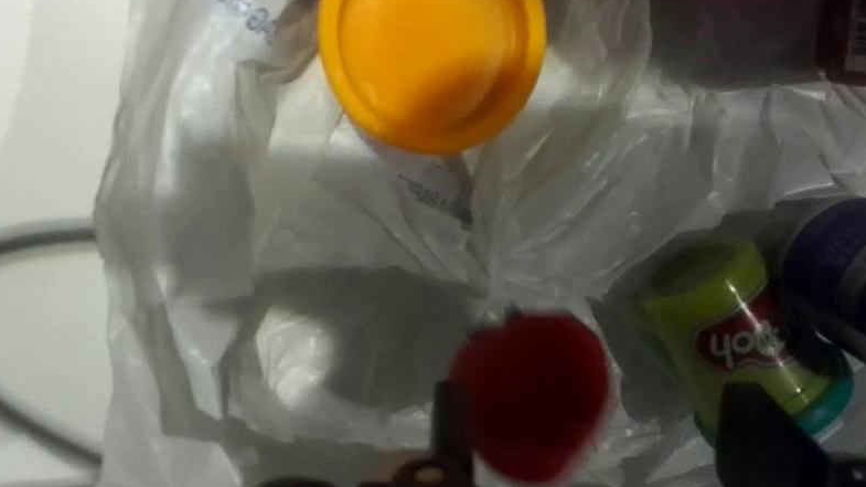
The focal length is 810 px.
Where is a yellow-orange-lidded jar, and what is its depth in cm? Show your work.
Location: (431, 30)
Opposite edges: (319, 35), (545, 35)
Apparent size = 545 - 319 = 226 px
True size ~ 5.0 cm
Depth = focal length * true size / apparent size = 810 * 5.0 / 226 = 17.9 cm
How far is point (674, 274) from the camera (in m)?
0.25
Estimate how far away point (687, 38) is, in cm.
23.8
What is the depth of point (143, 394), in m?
0.17
